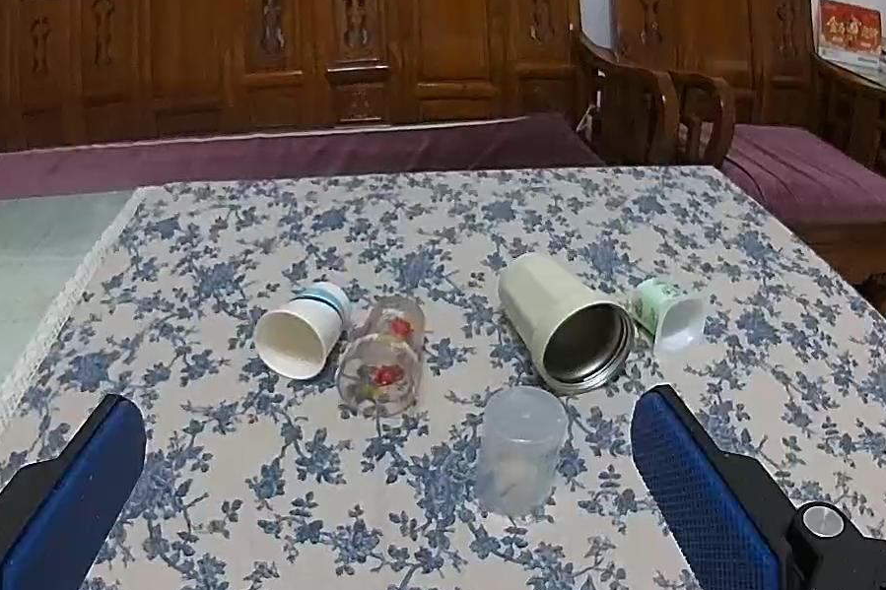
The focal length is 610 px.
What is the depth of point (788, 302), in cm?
60.0
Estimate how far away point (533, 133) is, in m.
1.449
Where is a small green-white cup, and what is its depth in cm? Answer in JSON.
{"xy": [673, 313], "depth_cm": 53.5}
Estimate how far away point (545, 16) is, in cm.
151.7
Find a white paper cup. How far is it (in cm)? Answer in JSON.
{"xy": [295, 340], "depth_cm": 53.1}
